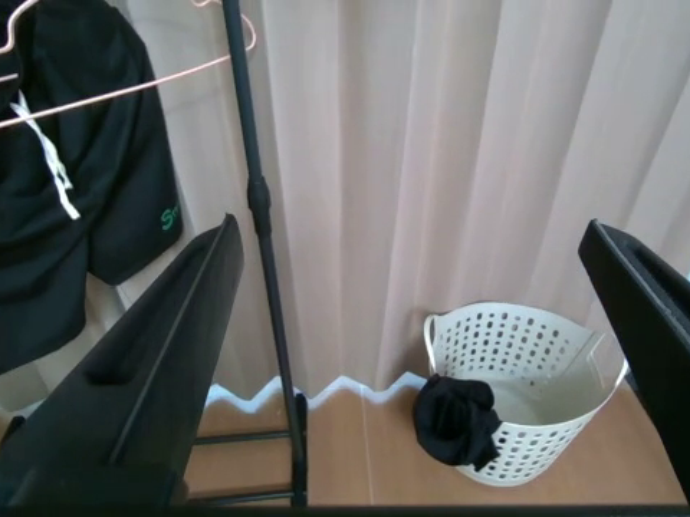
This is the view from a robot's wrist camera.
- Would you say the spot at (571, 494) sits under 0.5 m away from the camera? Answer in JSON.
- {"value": false}
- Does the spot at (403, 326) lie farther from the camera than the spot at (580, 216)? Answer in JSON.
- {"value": true}
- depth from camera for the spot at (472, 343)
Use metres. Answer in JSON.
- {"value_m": 1.27}
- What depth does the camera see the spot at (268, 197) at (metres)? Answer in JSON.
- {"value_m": 0.68}
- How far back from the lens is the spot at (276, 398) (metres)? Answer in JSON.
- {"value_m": 1.37}
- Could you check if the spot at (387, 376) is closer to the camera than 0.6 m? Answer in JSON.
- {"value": false}
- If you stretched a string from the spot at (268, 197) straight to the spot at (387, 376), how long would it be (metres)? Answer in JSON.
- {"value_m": 0.81}
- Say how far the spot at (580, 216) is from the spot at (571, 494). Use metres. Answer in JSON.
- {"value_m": 0.71}
